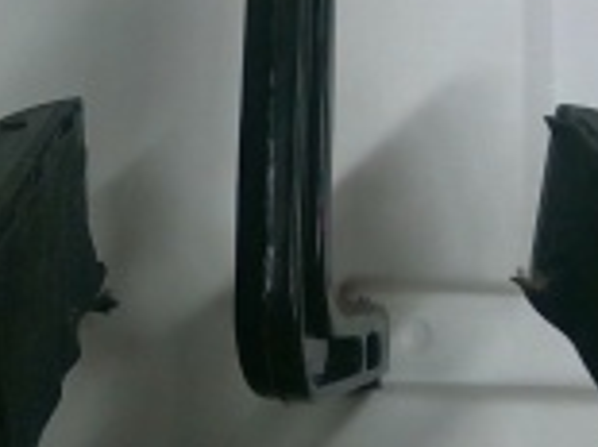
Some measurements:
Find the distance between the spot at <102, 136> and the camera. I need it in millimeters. 113
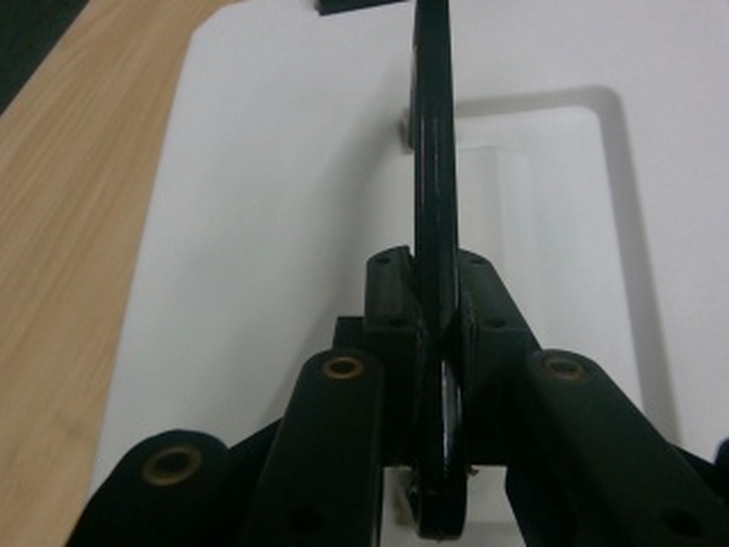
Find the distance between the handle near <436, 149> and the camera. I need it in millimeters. 100
